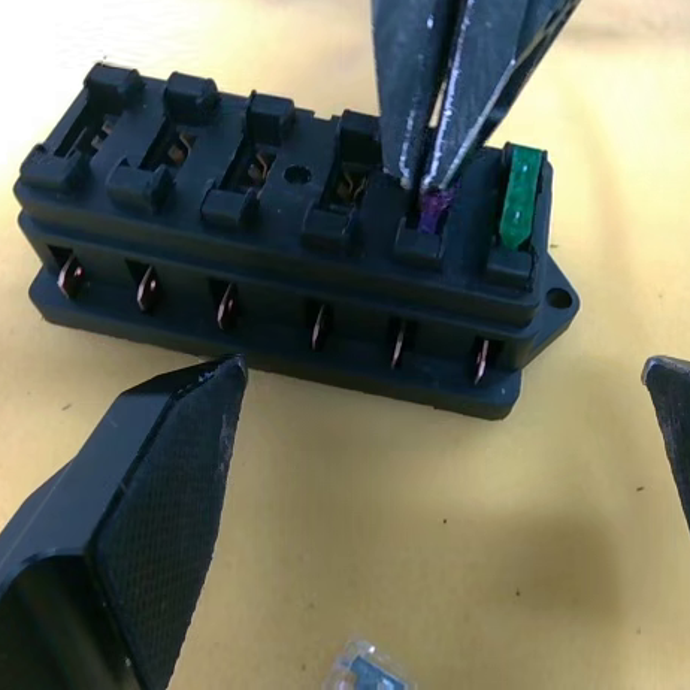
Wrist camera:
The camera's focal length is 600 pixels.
Let's figure out how wide the fuse box located at (287, 256) is. Answer in m.

~0.048m

How big is the fuse box located at (287, 256) along its longest side? Answer in m.

~0.104m

The fuse box located at (287, 256) — depth? Answer in m.

~0.098m

